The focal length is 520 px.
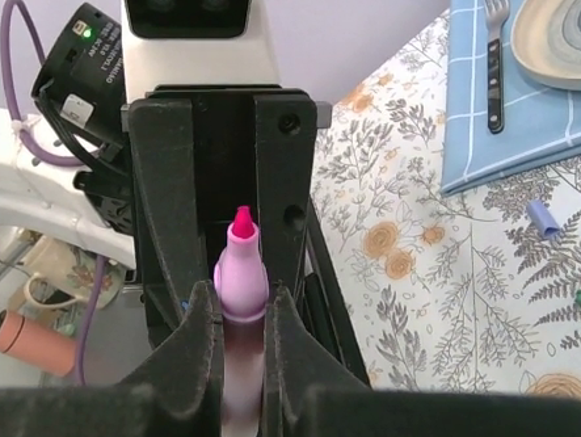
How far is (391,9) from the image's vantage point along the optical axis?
66.2 cm

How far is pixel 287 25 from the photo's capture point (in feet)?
2.14

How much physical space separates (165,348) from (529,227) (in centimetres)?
36.5

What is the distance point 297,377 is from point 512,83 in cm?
47.5

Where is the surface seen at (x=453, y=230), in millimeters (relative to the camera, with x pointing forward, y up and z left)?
(444, -10, -136)

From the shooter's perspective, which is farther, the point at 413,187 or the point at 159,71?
the point at 413,187

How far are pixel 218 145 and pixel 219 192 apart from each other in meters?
0.02

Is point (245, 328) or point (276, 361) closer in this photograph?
point (276, 361)

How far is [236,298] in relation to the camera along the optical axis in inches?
5.40

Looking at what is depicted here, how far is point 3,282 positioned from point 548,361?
2.78 metres

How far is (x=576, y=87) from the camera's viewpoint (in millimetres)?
417

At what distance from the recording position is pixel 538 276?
37.1 cm

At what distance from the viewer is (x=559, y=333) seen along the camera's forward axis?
34.0 cm

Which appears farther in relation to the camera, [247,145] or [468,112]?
[468,112]

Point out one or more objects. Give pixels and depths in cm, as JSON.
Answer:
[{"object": "pink marker", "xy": [241, 272], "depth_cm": 13.6}, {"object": "purple-blue cap", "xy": [543, 218], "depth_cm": 38.9}]

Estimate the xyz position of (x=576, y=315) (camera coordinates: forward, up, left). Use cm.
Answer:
(33.9, -6.2, -18.2)

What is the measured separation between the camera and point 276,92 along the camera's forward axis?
0.19 m

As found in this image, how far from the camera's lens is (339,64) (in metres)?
0.70
